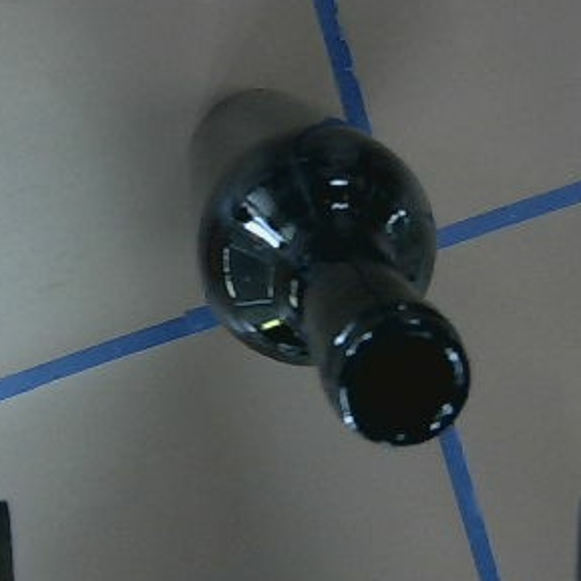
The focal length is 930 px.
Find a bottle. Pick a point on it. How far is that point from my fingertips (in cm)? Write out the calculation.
Where the fingertips would meet: pixel (288, 522), depth ≈ 16.0 cm
Bottle: pixel (316, 234), depth ≈ 25.0 cm
Ahead = object depth - fingertip depth = 25.0 - 16.0 = 9.0 cm
Right of the fingertips ≈ 1.4 cm
Down from the fingertips ≈ -4.5 cm
Total distance = √(ahead² + right² + down²) = √(9.0² + 1.4² + (-4.5)²) = 10.2 cm
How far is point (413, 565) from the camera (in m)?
0.474
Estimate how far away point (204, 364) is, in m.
0.443
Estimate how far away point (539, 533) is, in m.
0.475
